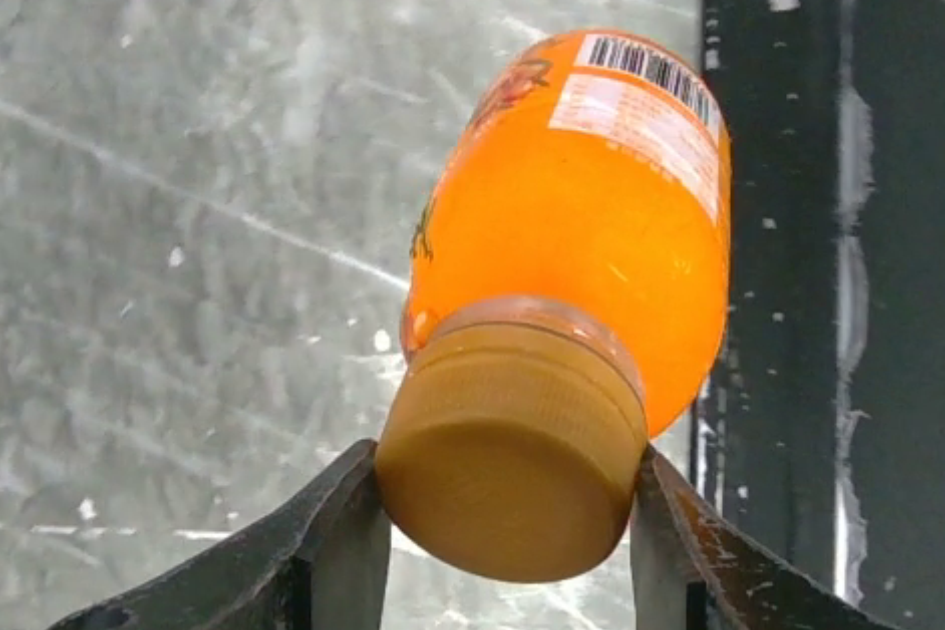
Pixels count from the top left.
Tell me how far it is between the orange cap at pixel (514,434) and the small orange plastic bottle at pixel (562,326). Answer in a sentence.
Answer: Taking depth into account, the orange cap at pixel (514,434) and the small orange plastic bottle at pixel (562,326) are 20 mm apart.
For a two-finger grasp, how wide is the small orange plastic bottle at pixel (562,326)? Answer in a sentence.
Answer: The width across the small orange plastic bottle at pixel (562,326) works out to 55 mm.
is the orange cap at pixel (514,434) thinner than 20 mm across
Write 1 for yes and 0 for no.
Answer: 0
Looking at this photo, what's the depth of the orange cap at pixel (514,434)? Answer in a sentence.
Answer: Judging by eye, the orange cap at pixel (514,434) is 119 mm from the camera.
